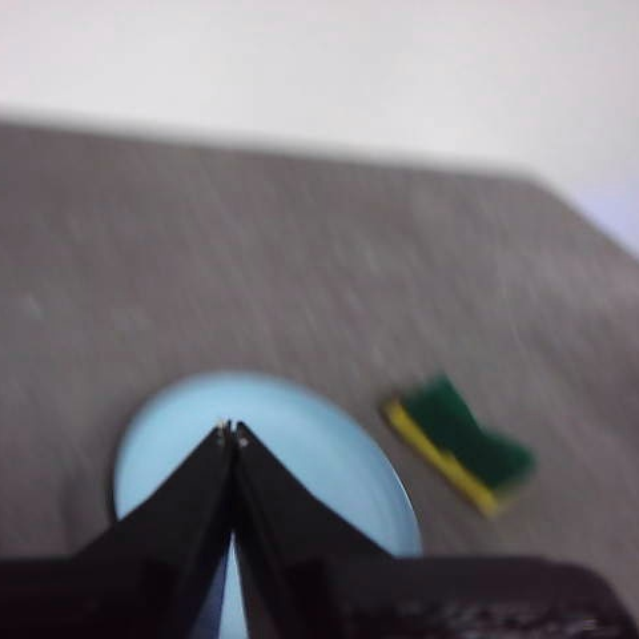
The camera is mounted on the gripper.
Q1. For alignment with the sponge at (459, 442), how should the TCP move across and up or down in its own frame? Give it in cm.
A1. The gripper should go 18.3cm to the right and 18.9cm down.

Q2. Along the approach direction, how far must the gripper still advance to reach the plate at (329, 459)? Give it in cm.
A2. Around 26.6cm forward.

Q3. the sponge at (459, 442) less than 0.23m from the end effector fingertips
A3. No.

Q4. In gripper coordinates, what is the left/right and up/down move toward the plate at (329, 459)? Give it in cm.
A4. To line the gripper up with the plate at (329, 459) in its own frame, it should move 7.2cm to the right and 18.0cm down.

